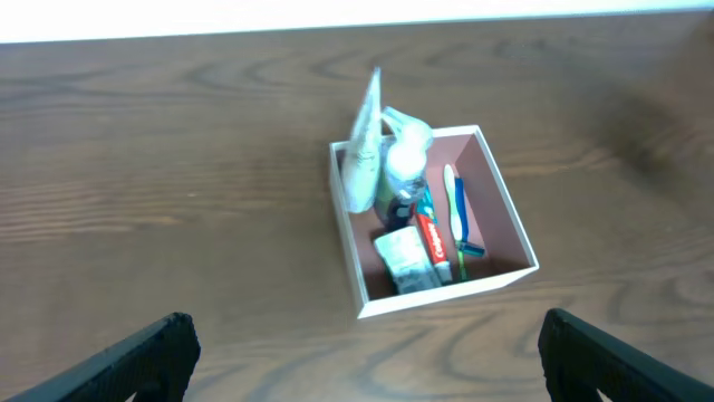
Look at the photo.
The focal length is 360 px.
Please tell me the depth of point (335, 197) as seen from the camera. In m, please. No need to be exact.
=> 0.47
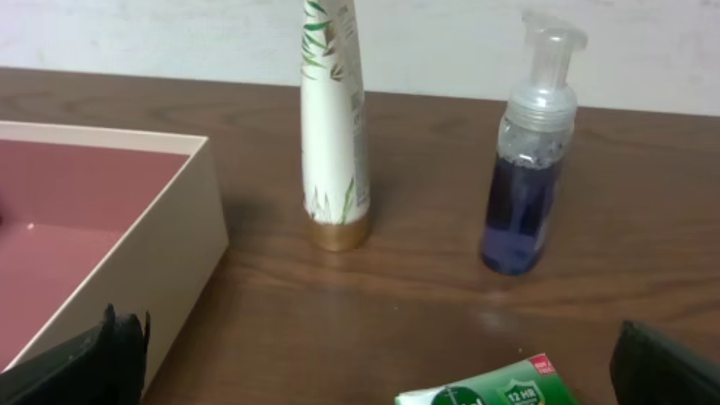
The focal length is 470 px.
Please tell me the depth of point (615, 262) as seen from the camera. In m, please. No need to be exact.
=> 0.35
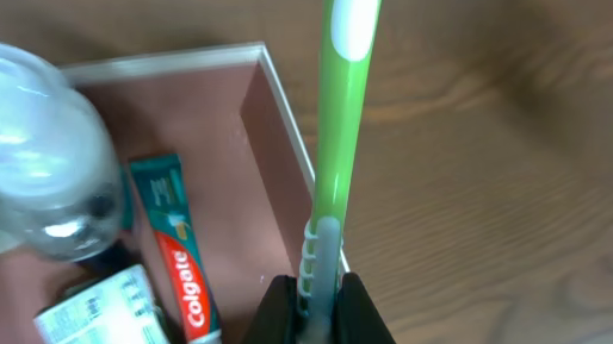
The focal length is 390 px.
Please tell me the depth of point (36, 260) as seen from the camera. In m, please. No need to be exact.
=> 0.24
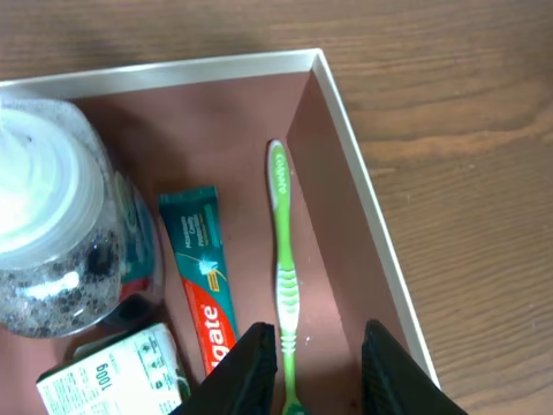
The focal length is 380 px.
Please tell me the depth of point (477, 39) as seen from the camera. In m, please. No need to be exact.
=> 0.30
